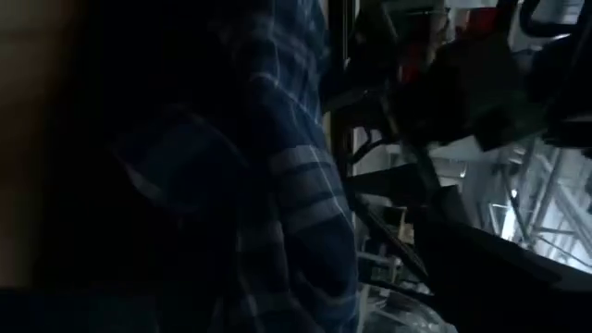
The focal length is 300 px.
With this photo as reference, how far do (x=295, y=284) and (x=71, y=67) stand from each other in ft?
0.417

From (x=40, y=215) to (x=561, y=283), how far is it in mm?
168

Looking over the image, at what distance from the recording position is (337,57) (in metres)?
0.421

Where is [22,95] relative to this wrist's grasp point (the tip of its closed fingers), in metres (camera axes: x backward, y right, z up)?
(-0.002, -0.113, 0.047)

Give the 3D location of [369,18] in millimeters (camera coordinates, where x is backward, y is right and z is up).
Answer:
(-224, 54, 114)

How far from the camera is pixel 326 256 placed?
105mm

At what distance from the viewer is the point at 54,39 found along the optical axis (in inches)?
4.64

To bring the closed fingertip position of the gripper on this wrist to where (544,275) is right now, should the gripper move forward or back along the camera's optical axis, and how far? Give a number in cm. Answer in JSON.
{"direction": "back", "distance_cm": 4.9}

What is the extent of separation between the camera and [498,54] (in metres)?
0.168

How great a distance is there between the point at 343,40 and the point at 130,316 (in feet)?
1.418

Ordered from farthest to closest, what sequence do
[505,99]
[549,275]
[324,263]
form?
[505,99]
[324,263]
[549,275]

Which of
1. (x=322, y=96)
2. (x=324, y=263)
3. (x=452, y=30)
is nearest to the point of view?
(x=324, y=263)

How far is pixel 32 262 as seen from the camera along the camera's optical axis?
120 mm

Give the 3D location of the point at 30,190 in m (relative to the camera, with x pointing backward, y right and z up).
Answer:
(-0.117, -0.105, -0.008)

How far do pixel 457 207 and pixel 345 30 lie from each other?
1.027 feet

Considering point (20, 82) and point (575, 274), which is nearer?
point (575, 274)

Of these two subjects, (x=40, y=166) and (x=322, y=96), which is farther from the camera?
(x=322, y=96)

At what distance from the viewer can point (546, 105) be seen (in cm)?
19.4

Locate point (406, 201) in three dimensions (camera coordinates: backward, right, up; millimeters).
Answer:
(-216, 78, -23)

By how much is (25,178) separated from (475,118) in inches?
8.75

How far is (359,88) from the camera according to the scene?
0.749ft

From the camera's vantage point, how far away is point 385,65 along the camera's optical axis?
22.8cm

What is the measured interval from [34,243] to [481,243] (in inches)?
6.30

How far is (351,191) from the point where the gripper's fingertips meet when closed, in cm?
11.8

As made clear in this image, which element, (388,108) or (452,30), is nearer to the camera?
(388,108)

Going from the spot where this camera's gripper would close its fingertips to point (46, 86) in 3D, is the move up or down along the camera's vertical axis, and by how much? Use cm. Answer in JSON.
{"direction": "up", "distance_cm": 5.2}

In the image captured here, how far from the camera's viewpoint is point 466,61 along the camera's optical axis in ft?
0.568
